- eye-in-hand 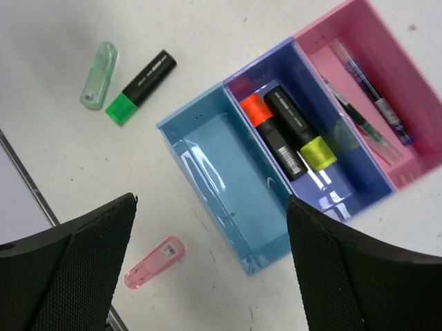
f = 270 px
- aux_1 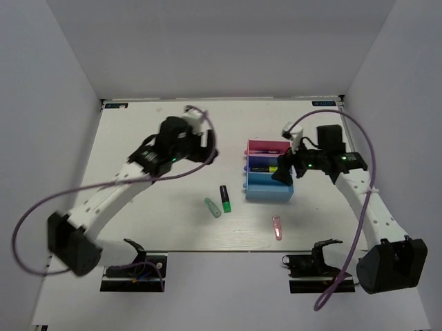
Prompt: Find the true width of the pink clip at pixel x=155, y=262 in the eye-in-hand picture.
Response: Around 0.026 m.

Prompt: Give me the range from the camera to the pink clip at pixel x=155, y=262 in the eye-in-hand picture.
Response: Around 0.319 m.

